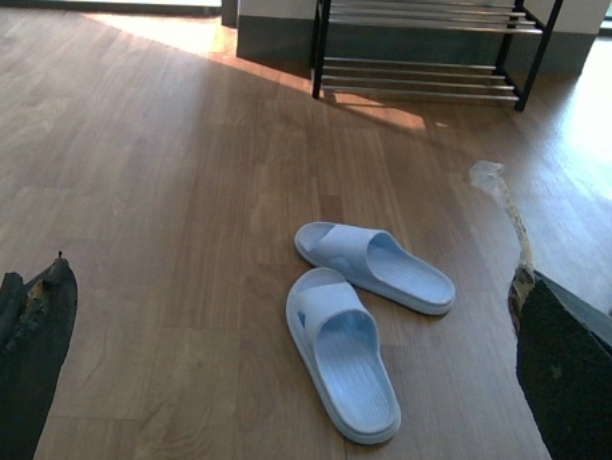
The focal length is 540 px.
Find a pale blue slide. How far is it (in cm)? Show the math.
Position in the image: (334, 332)
Endpoints: (307, 272), (384, 441)
Apparent size = sqrt((384 - 307)**2 + (441 - 272)**2) = 186 px
Physical size ~ 22.8 cm
Distance from the camera = focal length * physical size / apparent size = 540 * 22.8 / 186 = 66.2 cm
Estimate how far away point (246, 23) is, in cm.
139.0
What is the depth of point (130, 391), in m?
0.638
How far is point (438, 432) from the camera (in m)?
0.606
